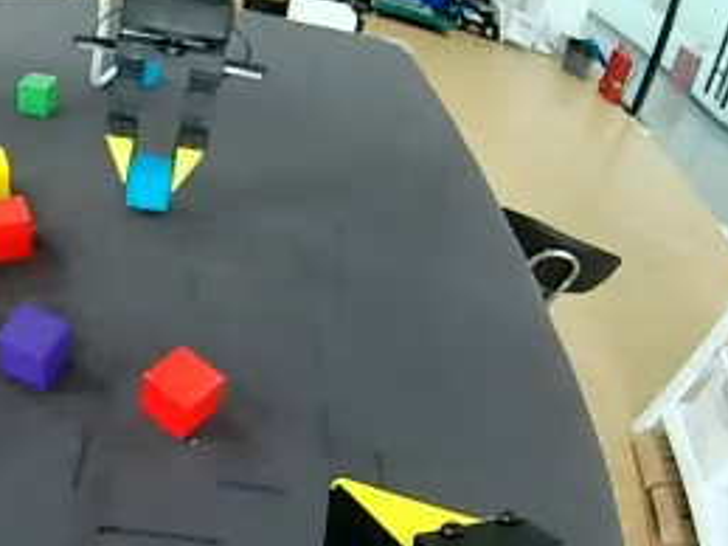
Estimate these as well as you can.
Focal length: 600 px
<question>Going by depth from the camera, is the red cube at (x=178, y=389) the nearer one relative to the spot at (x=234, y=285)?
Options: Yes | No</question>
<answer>Yes</answer>
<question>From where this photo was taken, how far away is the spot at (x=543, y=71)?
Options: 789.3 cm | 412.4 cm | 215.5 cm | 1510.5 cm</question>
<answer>412.4 cm</answer>
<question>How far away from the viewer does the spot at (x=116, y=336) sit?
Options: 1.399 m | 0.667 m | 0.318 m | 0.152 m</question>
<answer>0.318 m</answer>
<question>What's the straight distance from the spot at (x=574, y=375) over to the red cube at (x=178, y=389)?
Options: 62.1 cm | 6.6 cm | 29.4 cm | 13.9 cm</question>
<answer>29.4 cm</answer>
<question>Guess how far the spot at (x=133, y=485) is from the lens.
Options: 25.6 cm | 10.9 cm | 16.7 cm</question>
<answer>25.6 cm</answer>
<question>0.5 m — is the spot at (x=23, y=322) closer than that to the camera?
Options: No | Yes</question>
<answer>Yes</answer>
